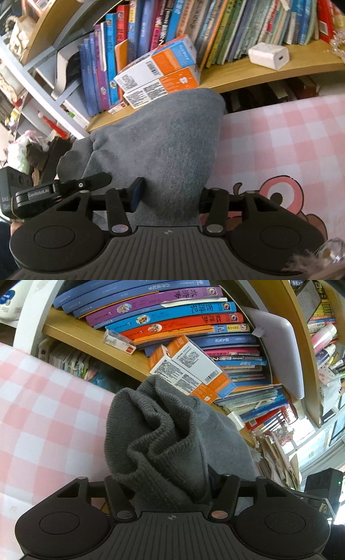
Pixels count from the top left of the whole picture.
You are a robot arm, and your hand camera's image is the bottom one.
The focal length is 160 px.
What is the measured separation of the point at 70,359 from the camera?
0.216m

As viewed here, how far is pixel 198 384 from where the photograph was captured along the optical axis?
0.270m

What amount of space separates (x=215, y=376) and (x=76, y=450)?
0.240 meters

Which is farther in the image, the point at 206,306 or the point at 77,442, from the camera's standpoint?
the point at 206,306

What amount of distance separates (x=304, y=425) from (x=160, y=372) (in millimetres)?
741

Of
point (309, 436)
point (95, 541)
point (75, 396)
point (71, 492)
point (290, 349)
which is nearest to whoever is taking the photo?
point (95, 541)

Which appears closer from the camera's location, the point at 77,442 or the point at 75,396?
the point at 77,442

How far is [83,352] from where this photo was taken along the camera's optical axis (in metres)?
0.237

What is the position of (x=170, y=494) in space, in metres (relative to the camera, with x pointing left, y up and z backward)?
(0.001, -0.035, -0.082)

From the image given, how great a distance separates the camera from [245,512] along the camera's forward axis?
58 millimetres

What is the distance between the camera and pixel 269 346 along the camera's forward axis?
25.1 cm

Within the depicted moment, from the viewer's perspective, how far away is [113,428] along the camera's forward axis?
0.302 ft

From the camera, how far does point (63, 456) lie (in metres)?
0.119

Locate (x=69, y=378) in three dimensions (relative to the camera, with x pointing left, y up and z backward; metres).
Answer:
(0.132, 0.065, -0.168)

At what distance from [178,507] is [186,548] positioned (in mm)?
43

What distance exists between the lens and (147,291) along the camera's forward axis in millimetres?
178

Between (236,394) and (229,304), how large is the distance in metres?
0.223
